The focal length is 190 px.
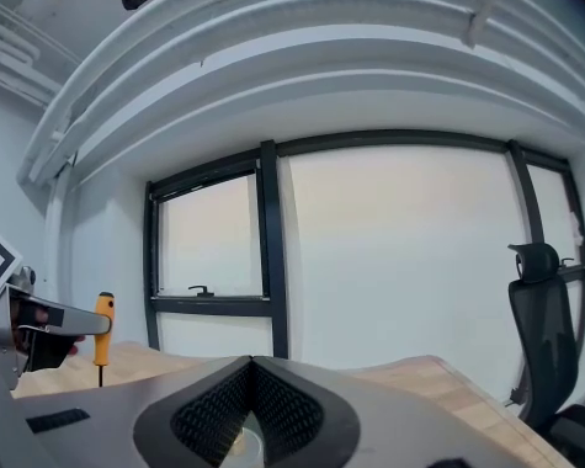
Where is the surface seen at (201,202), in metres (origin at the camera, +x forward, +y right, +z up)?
(1.028, -0.533, 0.201)

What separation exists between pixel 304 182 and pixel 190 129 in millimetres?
627

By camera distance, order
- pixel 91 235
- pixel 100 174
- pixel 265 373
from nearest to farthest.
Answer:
pixel 265 373 < pixel 91 235 < pixel 100 174

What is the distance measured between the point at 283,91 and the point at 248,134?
0.269 metres

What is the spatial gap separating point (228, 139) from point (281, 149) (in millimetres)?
279

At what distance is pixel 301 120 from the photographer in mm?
838

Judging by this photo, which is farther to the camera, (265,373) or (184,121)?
(184,121)

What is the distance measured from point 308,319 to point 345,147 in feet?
2.984

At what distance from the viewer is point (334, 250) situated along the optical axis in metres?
0.903

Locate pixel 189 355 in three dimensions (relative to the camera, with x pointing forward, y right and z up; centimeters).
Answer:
(85.0, -60.1, -71.8)

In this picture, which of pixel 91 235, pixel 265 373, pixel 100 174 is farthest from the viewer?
pixel 100 174

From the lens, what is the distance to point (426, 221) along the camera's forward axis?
0.874 m

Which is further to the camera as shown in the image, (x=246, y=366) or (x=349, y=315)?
(x=349, y=315)

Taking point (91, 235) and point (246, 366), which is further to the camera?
point (91, 235)

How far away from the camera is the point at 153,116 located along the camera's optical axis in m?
0.780

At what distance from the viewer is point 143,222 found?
3.169 feet

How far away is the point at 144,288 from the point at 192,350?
19.30 inches

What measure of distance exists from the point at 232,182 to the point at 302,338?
92.0cm

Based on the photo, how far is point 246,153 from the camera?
0.994 metres

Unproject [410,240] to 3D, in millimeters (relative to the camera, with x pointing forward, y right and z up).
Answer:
(867, 578, -18)

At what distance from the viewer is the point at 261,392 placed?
3.13 inches

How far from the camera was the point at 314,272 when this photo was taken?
0.894 meters

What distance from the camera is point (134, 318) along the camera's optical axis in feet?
2.523
